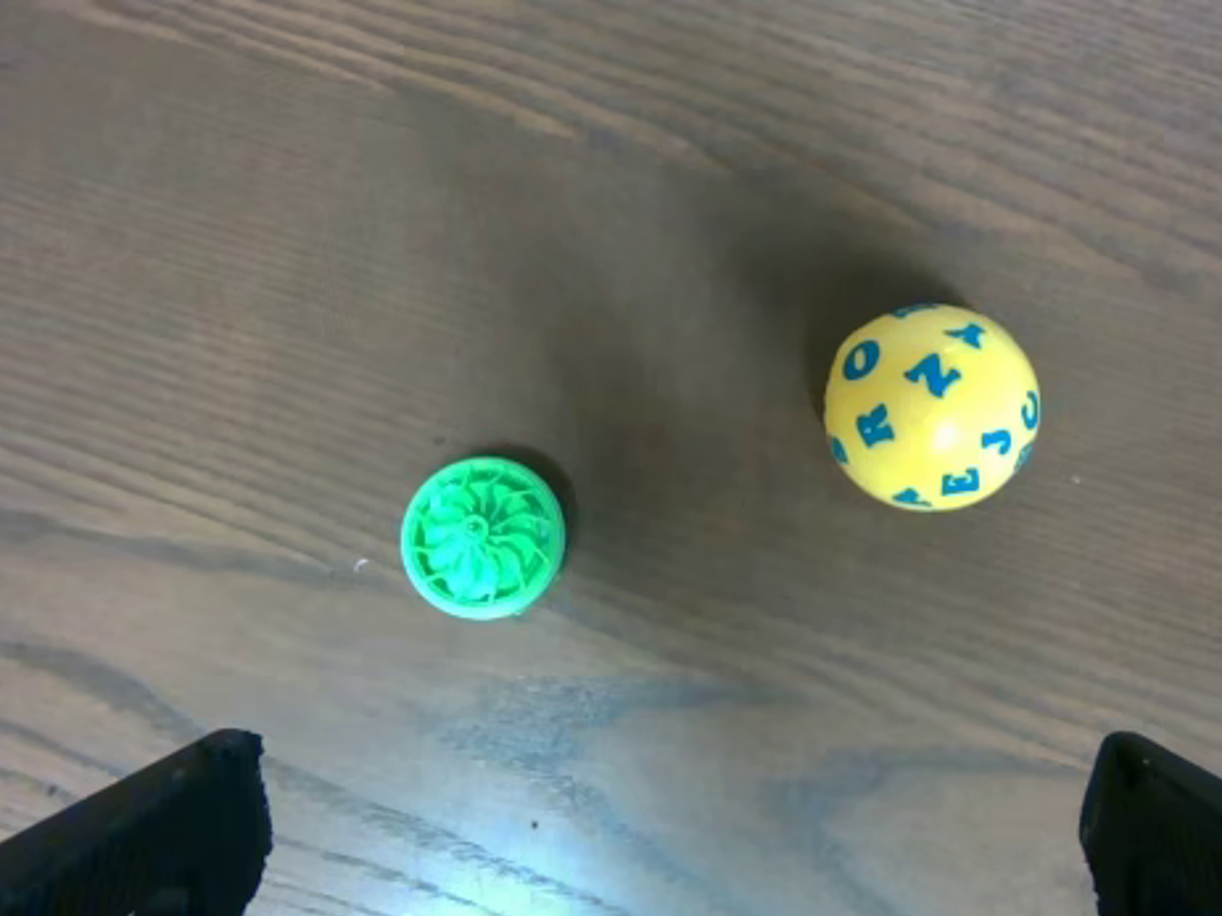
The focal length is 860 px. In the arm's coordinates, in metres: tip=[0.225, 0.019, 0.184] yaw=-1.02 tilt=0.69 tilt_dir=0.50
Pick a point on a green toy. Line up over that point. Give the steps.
Green toy: at (484, 516)
Going straight down, the gripper lands at: (633, 712)
Gap right in the picture ≈ -0.049 m
Gap up in the picture ≈ 0.060 m
Picture right, in the arm's axes = (cos(yaw), sin(yaw)) = (cos(-1.02), sin(-1.02)) = (0.523, -0.852)
Picture up, in the arm's axes = (-sin(yaw), cos(yaw)) = (0.852, 0.523)
Move = gap right × picture right + gap up × picture up = -0.049 × (0.523, -0.852) + 0.060 × (0.852, 0.523) = (0.025, 0.073) m
Target = tip + move = (0.225, 0.019) + (0.025, 0.073) = (0.250, 0.092) m
Length of the move = √(0.025² + 0.073²) = 0.077 m
Lined up already (within 0.02 m)? 0.077 ≥ 0.02, so no
